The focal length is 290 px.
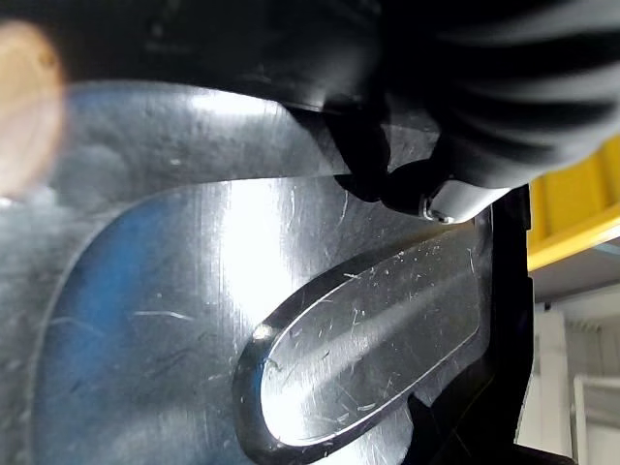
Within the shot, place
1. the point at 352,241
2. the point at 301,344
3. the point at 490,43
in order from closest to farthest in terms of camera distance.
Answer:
the point at 490,43
the point at 301,344
the point at 352,241

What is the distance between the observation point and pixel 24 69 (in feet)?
0.132

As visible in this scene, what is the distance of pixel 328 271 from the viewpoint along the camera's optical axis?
9.6 centimetres

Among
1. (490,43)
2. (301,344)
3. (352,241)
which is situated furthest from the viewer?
(352,241)

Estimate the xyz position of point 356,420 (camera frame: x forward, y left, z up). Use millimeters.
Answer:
(101, -13, -63)

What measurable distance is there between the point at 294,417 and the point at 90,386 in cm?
5.2

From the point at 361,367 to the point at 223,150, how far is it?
0.274ft

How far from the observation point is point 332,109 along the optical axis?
0.238 feet

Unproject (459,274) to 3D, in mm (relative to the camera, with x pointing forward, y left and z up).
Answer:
(139, -67, -16)

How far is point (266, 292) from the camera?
75 millimetres

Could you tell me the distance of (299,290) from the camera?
0.087 metres

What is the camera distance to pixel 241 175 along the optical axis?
0.214 ft

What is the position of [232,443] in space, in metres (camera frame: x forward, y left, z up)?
(0.070, 0.021, -0.049)

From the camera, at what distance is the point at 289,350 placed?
0.080 metres

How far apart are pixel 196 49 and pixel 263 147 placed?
0.87 inches

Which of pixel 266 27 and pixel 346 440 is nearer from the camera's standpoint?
pixel 266 27

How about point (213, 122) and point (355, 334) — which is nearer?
point (213, 122)

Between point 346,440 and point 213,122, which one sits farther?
point 346,440

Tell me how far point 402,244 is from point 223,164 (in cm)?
8.6

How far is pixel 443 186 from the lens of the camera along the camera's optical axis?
0.073m

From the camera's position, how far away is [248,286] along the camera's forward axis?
2.79 inches

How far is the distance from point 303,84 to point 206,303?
0.172 feet

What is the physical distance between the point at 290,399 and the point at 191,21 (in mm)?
88
